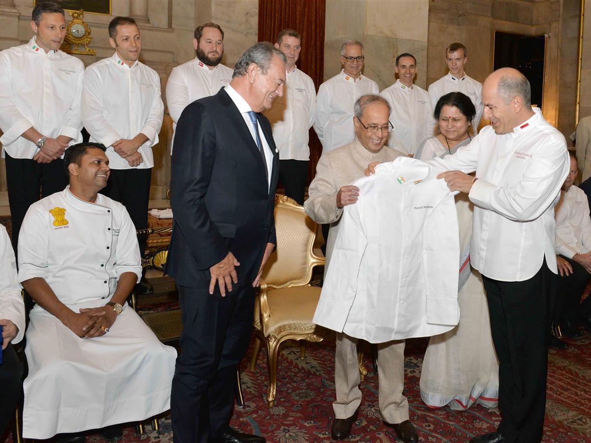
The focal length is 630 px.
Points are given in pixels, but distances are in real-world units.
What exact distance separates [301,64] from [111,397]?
6.79 m

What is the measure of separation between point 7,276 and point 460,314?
2335mm

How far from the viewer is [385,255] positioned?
2877 millimetres

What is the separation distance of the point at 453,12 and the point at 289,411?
10.1 metres

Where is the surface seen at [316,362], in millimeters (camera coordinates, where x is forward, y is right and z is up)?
(4089, 137, -917)

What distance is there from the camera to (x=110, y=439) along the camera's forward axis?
9.83 feet

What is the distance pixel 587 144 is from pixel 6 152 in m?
6.35

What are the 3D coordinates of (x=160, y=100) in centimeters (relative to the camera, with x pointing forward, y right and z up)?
(457, -98, 88)

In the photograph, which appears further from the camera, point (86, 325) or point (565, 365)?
point (565, 365)

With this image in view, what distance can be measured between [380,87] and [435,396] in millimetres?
3837

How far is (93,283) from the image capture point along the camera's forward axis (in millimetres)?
3154

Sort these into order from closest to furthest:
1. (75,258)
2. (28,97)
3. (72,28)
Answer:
(75,258)
(28,97)
(72,28)

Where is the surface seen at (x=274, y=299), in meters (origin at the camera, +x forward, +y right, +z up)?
(3.79, -0.13, -0.47)

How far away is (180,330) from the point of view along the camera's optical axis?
137 inches

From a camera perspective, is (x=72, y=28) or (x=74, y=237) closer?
(x=74, y=237)

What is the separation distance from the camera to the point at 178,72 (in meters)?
4.75

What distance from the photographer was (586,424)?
335cm

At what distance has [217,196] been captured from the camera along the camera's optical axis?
2.52 m

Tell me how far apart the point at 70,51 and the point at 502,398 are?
6.48 meters

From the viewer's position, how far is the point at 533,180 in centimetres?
258

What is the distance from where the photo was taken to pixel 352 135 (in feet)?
18.1

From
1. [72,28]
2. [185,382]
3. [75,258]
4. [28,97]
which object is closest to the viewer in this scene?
[185,382]

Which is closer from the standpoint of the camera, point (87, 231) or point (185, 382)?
point (185, 382)
